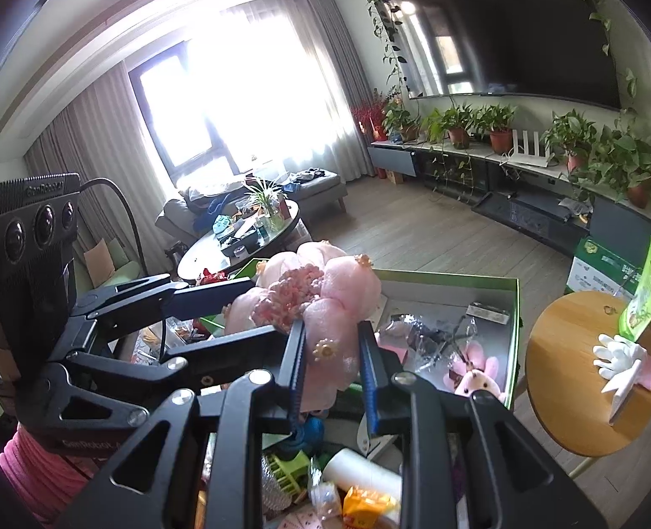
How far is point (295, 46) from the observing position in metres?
1.935

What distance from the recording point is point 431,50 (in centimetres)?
120.9

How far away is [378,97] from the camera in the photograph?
2.006 m

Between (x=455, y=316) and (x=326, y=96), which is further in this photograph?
(x=326, y=96)

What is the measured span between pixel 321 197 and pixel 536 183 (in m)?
1.554

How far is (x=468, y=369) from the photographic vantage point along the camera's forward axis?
264mm

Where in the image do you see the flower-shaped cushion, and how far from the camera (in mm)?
(313, 309), 112 mm

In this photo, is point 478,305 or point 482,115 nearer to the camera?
point 478,305

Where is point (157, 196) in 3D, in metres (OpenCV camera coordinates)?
(-1.667, -0.666, 2.111)

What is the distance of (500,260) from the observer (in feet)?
3.562

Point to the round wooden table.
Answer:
[557,393]

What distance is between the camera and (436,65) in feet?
4.171

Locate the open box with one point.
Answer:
(513, 326)

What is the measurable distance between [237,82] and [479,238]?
8.260 feet

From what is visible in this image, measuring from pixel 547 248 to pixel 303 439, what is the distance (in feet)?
4.678

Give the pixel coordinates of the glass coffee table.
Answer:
[195, 258]

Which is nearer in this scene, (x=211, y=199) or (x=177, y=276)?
(x=211, y=199)

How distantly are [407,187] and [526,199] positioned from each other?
118.5 centimetres

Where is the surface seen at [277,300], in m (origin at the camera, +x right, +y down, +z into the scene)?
(-0.023, 0.017, 0.122)

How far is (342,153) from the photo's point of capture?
253.6 centimetres

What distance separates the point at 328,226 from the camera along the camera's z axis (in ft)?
6.725
